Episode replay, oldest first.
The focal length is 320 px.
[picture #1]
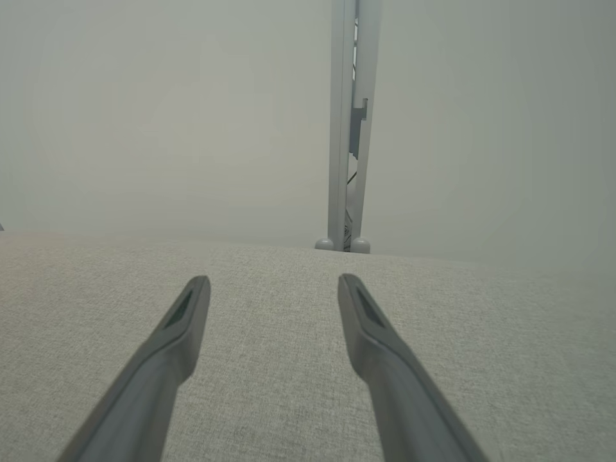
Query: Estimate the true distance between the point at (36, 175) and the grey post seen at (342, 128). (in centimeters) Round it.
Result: I'd say 71 centimetres.
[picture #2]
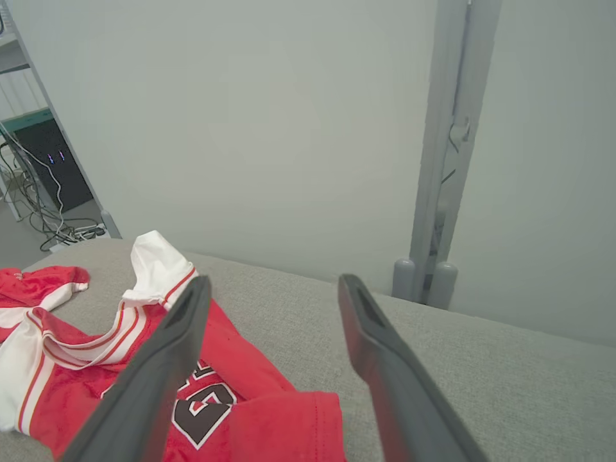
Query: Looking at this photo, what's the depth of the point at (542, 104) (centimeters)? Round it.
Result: I'd say 41 centimetres.
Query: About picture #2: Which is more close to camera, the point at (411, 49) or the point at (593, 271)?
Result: the point at (411, 49)
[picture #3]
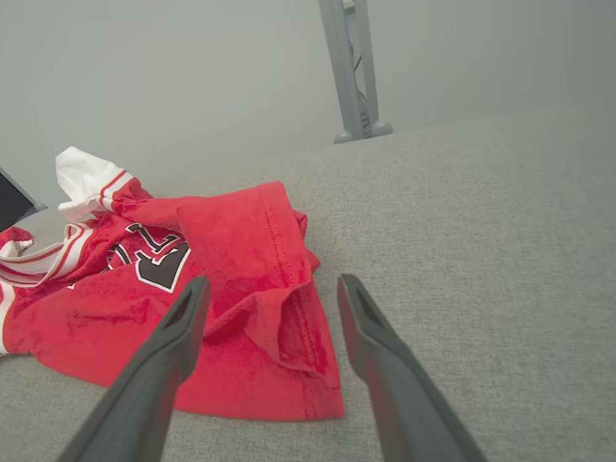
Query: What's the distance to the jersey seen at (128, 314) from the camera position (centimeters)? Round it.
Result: Estimated at 22 centimetres.
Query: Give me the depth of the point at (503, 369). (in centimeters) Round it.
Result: 16 centimetres from the camera.
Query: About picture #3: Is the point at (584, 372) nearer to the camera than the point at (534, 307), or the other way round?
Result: The point at (584, 372) is nearer the lens.
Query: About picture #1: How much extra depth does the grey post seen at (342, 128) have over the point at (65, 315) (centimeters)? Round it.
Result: I'd say 30 centimetres.
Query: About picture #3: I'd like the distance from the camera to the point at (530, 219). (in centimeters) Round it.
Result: Its depth is about 22 centimetres.
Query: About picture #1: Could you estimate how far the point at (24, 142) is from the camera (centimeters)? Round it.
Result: I'd estimate 63 centimetres.
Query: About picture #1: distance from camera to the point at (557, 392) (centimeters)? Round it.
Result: 20 centimetres.
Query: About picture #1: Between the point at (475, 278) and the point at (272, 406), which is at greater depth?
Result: The point at (475, 278) is the farther one.
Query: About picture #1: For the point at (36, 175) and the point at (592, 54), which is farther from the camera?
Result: The point at (36, 175) is more distant.
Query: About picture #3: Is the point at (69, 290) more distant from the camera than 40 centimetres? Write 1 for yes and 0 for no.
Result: 0
